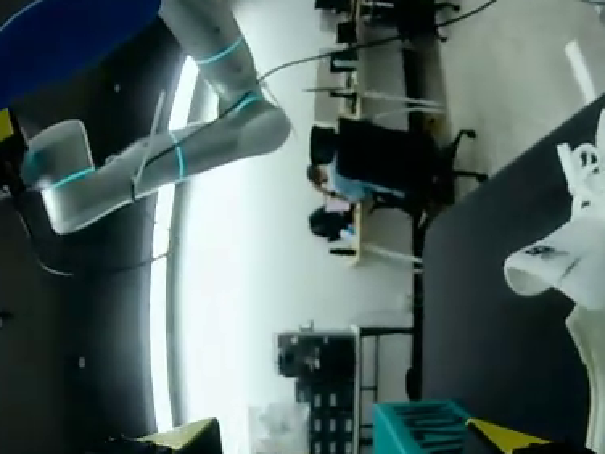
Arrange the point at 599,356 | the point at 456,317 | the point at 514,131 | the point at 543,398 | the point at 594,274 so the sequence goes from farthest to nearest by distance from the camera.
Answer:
the point at 514,131 > the point at 456,317 > the point at 543,398 > the point at 599,356 > the point at 594,274

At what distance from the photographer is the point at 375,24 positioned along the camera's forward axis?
3646 millimetres

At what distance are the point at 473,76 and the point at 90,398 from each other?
13.991ft

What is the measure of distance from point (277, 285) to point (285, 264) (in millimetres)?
210

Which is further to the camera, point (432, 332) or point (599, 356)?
point (432, 332)

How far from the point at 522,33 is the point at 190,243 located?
3.248 metres

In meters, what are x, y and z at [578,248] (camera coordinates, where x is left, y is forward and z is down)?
(-0.136, 0.129, 0.003)

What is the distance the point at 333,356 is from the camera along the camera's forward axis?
2.595 m

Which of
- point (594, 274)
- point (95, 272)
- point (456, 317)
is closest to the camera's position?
point (594, 274)

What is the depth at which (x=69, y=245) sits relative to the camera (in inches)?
103.34

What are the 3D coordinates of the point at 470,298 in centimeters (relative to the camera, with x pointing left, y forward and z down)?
(-29.5, 53.6, 11.8)

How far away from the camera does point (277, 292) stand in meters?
3.131

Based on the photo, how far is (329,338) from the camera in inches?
103.36

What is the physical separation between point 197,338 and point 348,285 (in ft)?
5.153

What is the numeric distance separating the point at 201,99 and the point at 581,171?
4005mm

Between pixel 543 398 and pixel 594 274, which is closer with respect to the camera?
pixel 594 274

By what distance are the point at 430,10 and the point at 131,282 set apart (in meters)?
3.723

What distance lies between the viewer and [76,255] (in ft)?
8.891

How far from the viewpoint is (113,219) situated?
3078 millimetres

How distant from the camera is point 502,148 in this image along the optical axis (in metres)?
1.711

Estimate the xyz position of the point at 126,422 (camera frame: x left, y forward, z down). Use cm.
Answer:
(185.7, 267.2, 182.3)

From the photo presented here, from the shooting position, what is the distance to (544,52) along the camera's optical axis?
1.217 m

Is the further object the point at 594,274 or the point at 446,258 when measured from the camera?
the point at 446,258
